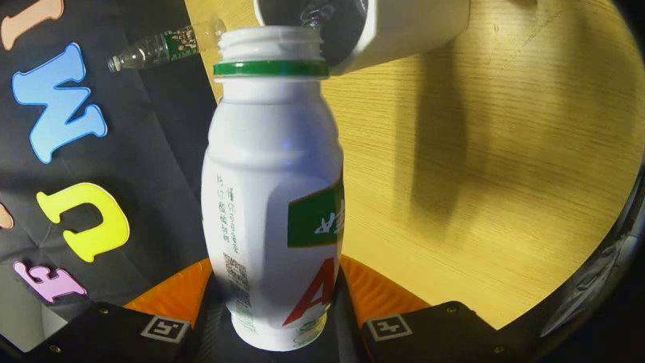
estimated depth of pixel <499, 166>: 15.2 cm
pixel <258, 85> distance from viewpoint: 6.8 cm
pixel <183, 40> depth (from camera): 33.1 cm
closer: pixel <121, 292> or pixel <418, 205>: pixel <418, 205>
pixel <485, 141>-to-pixel <372, 234> depth gap: 16.2 cm
Euclidean distance pixel <485, 141> to pixel <258, 85>: 16.0 cm
